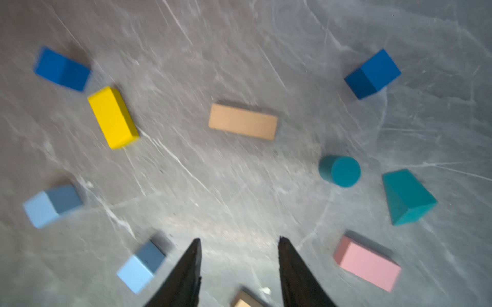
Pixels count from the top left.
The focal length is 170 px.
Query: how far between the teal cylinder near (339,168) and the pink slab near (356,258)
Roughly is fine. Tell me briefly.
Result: I'd say 4 in.
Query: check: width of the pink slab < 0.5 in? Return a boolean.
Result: False
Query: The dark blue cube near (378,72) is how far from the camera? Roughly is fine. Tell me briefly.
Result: It's 7 in away.
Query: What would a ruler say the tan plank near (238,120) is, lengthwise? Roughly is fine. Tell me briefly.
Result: Somewhere around 3 in.
